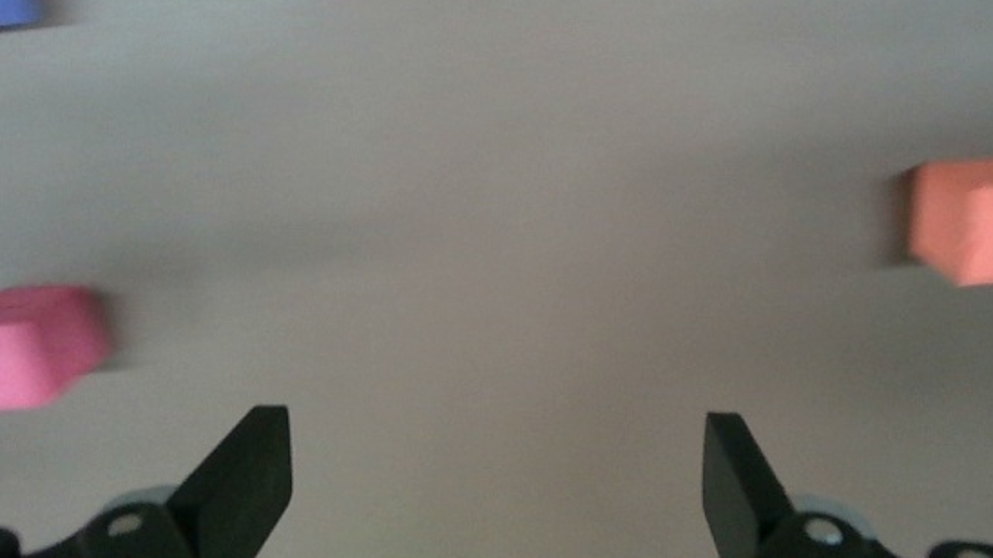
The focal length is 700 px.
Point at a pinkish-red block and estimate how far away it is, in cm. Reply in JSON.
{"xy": [31, 339], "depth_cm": 44.2}
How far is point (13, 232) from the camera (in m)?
0.479
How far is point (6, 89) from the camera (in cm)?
45.1
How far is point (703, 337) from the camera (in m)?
0.502
